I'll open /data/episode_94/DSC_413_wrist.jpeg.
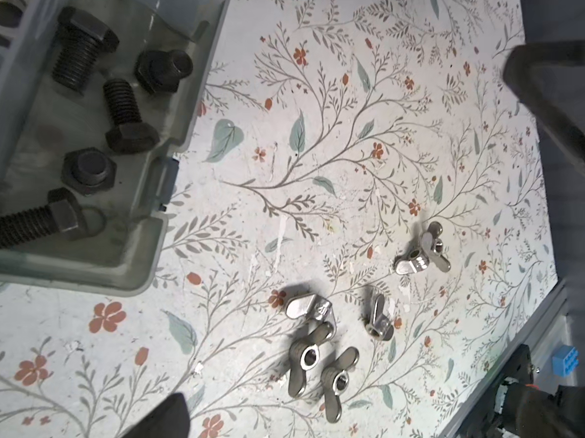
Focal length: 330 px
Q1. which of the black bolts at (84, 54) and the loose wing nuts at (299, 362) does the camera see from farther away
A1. The loose wing nuts.

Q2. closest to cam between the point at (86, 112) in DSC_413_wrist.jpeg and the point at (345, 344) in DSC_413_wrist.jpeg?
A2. The point at (86, 112) in DSC_413_wrist.jpeg.

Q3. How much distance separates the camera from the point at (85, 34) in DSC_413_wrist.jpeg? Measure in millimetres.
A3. About 188 millimetres.

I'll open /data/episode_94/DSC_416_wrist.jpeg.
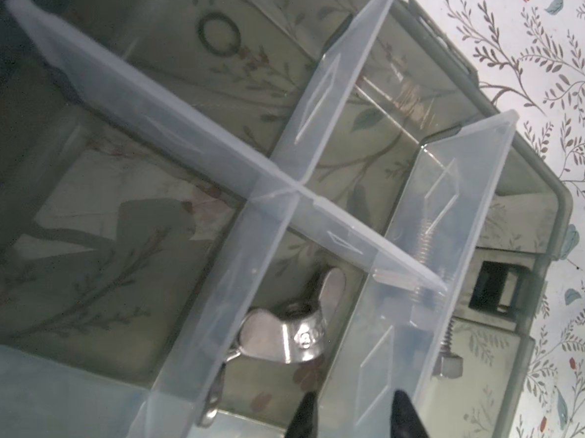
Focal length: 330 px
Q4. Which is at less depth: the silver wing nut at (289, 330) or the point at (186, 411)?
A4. The point at (186, 411).

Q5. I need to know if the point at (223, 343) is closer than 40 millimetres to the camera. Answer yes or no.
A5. No.

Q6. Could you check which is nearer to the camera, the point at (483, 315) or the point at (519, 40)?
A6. The point at (483, 315).

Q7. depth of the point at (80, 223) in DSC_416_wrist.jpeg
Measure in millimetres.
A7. About 124 millimetres.

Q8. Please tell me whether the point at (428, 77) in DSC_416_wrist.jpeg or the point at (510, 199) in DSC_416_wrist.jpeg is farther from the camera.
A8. The point at (510, 199) in DSC_416_wrist.jpeg.

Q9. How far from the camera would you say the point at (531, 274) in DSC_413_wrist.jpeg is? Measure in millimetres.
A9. About 497 millimetres.

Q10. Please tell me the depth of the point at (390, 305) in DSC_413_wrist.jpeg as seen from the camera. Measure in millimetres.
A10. About 324 millimetres.

